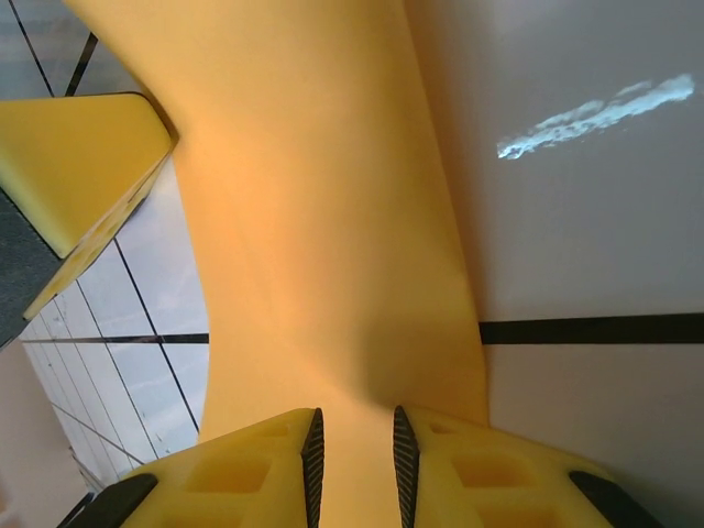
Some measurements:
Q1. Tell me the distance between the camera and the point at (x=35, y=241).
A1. ~9cm

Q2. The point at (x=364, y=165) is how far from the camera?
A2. ~8cm

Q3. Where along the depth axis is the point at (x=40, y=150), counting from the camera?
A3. ~9cm

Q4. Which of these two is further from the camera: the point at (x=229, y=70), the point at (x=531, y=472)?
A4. the point at (x=229, y=70)

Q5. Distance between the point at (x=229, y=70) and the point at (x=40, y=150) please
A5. ~4cm

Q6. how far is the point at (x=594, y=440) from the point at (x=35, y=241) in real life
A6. ~11cm

